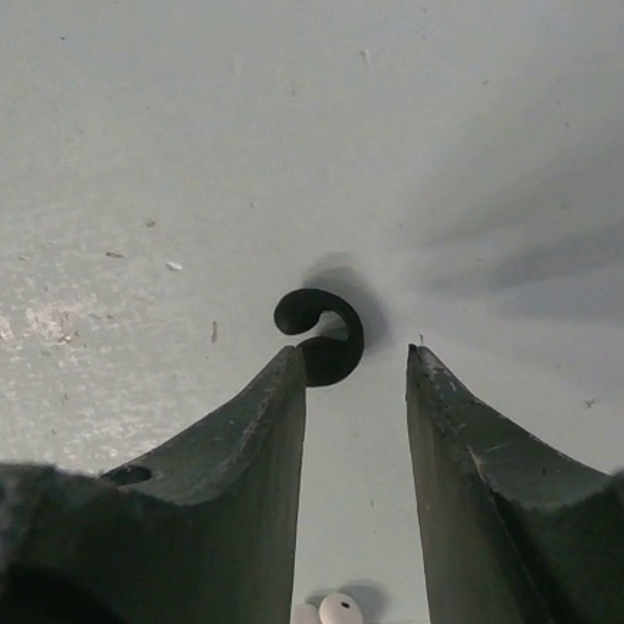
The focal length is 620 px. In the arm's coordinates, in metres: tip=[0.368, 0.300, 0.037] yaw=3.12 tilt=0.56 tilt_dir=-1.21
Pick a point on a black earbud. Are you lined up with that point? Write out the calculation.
Black earbud: pixel (332, 351)
Spot straight below the gripper: (373, 320)
Error right in the image ≈ -0.010 m
Error up in the image ≈ -0.008 m
Image right, in the arm's axes = (cos(yaw), sin(yaw)) = (cos(3.12), sin(3.12)) = (-1.000, 0.022)
Image up, in the arm's axes = (-sin(yaw), cos(yaw)) = (-0.022, -1.000)
Move = error right × image right + error up × image up = -0.010 × (-1.000, 0.022) + (-0.008) × (-0.022, -1.000) = (0.010, 0.008) m
New position = tip + move = (0.368, 0.300) + (0.010, 0.008) = (0.378, 0.308) m
Distance to move = √(0.010² + 0.008²) = 0.013 m
Lined up (within 0.02 m)? 0.013 < 0.02, so yes
